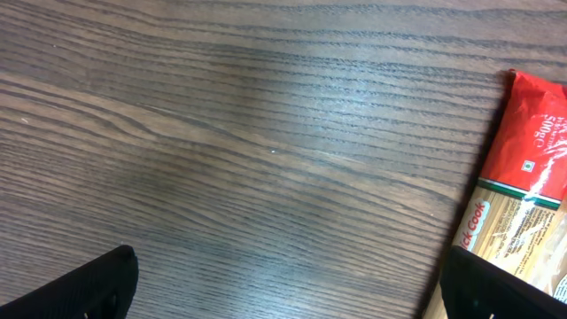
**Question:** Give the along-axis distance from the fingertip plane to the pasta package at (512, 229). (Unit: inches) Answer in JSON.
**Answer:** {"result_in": 2.4}

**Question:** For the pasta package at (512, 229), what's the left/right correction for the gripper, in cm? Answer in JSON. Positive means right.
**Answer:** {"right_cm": 13.4}

